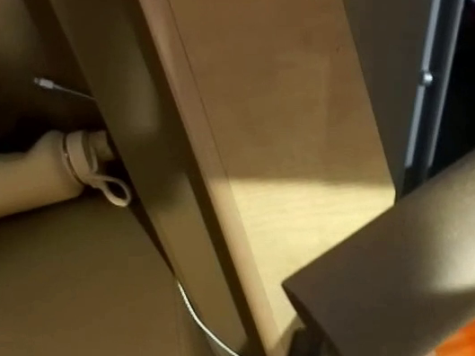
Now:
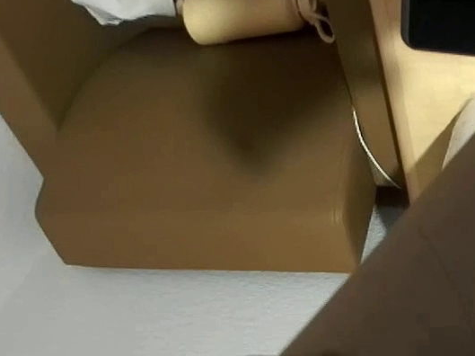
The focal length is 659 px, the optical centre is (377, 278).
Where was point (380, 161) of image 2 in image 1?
[222, 336]
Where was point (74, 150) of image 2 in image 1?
out of view
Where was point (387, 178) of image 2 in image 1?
[234, 355]
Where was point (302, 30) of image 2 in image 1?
[80, 196]
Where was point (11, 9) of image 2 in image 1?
out of view
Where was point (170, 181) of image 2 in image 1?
out of view
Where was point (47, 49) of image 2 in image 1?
out of view
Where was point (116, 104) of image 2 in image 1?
out of view
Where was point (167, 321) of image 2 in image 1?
out of view
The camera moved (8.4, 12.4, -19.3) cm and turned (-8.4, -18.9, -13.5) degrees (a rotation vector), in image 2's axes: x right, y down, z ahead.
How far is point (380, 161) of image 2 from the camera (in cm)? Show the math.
Same point in image 1: (222, 336)
Lens distortion: small
Without the rotation = (222, 336) rotated by (8.4, 18.9, 13.5) degrees = (443, 227)
Disparity in y = 227 - 161 = 66 px
Pixels from centre = 227 - 278 = -51 px
Depth = (focal length * move down - pixels from centre * move ahead) / disparity = (659 * 12.4 - (-51) * (-19.3)) / 66 = (8171.6 - 984.3) / 66 = 7187.3 / 66 = 108.9 cm
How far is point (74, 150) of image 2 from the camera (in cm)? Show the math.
Same point in image 1: out of view, so can't triangulate
Depth ~ 110.8 cm
